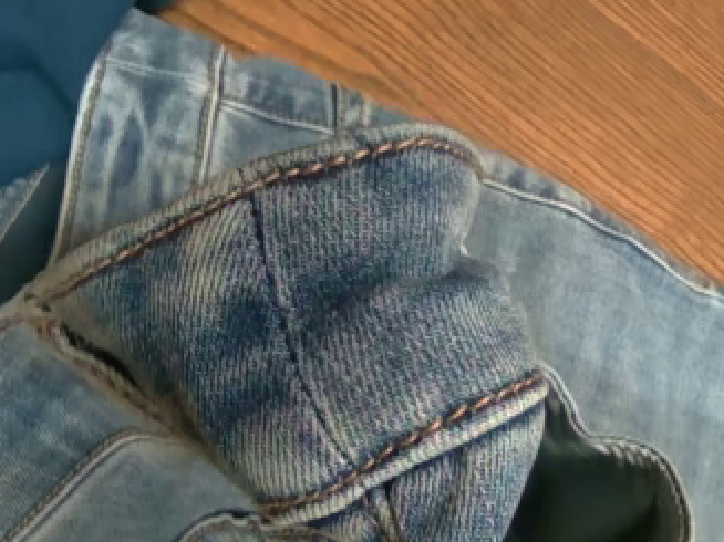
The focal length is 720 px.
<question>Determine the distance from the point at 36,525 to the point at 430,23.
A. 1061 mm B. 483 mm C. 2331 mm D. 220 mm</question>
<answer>D</answer>
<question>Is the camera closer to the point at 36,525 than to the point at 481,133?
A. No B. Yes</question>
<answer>B</answer>
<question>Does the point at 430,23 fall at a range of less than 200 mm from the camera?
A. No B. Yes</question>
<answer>A</answer>
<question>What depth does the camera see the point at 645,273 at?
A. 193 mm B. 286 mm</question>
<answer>B</answer>
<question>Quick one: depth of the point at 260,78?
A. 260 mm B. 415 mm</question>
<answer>A</answer>
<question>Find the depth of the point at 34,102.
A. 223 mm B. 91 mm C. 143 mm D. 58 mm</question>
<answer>A</answer>
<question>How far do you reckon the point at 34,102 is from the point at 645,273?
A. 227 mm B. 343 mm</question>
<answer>A</answer>
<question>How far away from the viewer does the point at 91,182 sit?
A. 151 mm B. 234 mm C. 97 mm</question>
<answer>B</answer>
